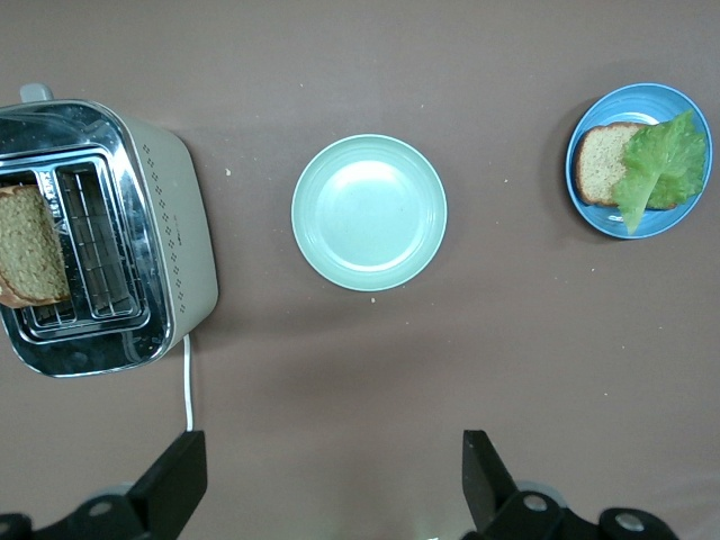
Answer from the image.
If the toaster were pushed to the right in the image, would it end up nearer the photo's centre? yes
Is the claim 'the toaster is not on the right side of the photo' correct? yes
